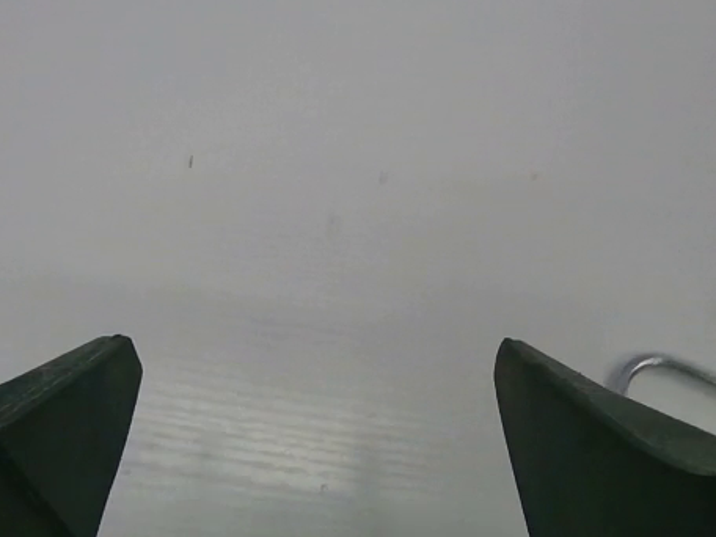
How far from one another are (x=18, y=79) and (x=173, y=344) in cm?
15.6

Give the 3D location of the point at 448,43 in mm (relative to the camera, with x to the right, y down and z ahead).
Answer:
(47, -119, 328)

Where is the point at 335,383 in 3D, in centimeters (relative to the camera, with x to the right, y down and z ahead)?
(-1.0, 4.8, 25.7)

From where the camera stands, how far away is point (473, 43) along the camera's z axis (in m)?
0.33

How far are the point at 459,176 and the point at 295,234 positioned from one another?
0.09 m

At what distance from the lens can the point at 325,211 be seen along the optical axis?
0.28 m

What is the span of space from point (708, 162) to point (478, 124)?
4.77 inches

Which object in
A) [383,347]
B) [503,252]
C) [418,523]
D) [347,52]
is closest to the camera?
[418,523]

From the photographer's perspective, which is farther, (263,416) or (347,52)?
(347,52)

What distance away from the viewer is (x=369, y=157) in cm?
29.7

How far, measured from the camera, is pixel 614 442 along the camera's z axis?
0.09 meters

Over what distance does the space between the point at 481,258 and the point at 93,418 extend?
0.20 meters

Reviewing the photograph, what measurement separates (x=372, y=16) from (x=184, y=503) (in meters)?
0.26

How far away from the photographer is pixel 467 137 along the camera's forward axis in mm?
308

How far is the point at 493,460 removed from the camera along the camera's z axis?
0.831ft

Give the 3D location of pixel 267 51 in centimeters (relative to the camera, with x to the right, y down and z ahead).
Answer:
(-4.6, -11.1, 31.4)

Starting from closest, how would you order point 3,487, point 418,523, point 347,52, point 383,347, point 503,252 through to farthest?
1. point 3,487
2. point 418,523
3. point 383,347
4. point 503,252
5. point 347,52

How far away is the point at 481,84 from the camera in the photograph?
0.32 m

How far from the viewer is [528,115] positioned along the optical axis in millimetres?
317

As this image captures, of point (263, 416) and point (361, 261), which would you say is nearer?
point (263, 416)

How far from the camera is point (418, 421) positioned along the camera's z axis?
0.839ft

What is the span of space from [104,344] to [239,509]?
5.09 inches

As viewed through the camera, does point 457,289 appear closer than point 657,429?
No
